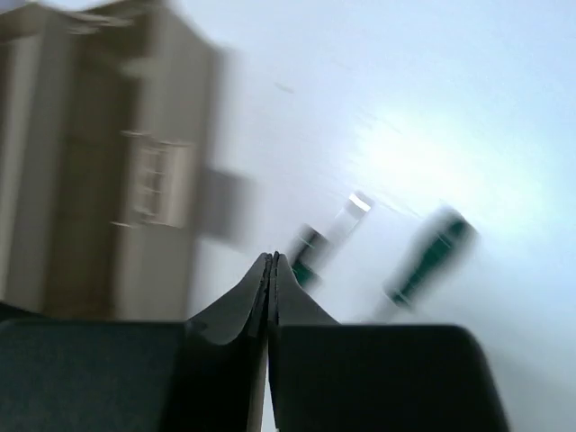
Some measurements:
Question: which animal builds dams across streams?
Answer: the beaver

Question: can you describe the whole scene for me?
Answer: a dark two-fingered gripper reaches in from the bottom over a shiny, pale surface. an open grey box with a latch-like piece on its side sits at the left, and two slim objects with dark green parts lie near the middle. the picture is quite blurry and there's a bright glare towards the right.

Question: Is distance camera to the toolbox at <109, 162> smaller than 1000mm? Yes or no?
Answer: Yes

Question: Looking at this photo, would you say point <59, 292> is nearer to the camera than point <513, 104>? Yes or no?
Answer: No

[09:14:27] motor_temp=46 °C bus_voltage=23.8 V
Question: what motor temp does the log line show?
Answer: 46 °C

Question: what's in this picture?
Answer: a blurry close-up of a black gripper over a pale surface, with an open grey box on the left and two small green tool-like things nearby.

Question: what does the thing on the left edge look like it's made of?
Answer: probably grey plastic

